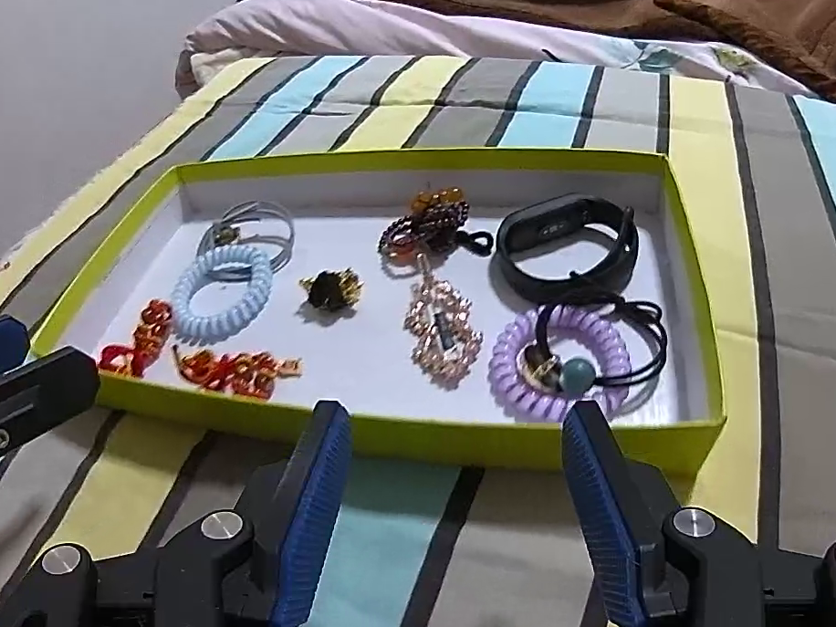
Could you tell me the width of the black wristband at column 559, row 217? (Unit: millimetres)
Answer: around 65 millimetres
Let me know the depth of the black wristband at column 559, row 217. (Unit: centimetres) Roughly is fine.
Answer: around 25 centimetres
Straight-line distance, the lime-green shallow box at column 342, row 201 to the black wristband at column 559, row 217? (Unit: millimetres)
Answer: around 118 millimetres
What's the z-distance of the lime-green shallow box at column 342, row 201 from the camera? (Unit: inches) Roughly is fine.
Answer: around 12 inches
